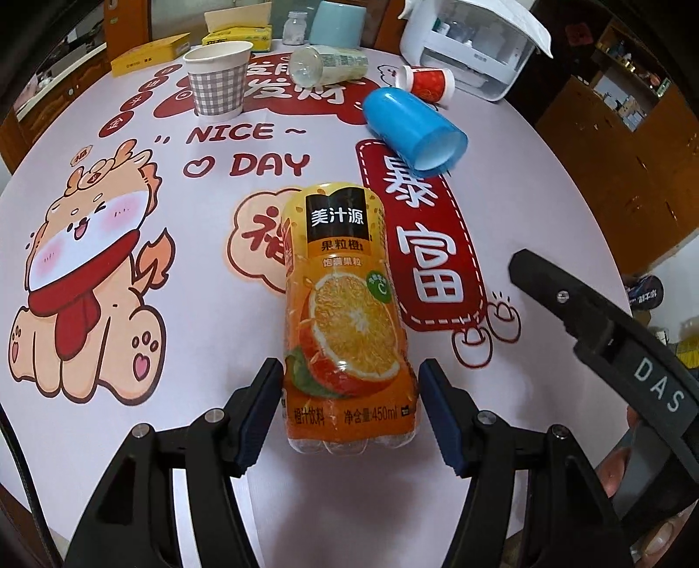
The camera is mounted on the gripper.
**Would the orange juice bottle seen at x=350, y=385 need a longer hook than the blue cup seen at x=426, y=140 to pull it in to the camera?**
no

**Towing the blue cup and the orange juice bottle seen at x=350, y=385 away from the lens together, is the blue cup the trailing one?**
no

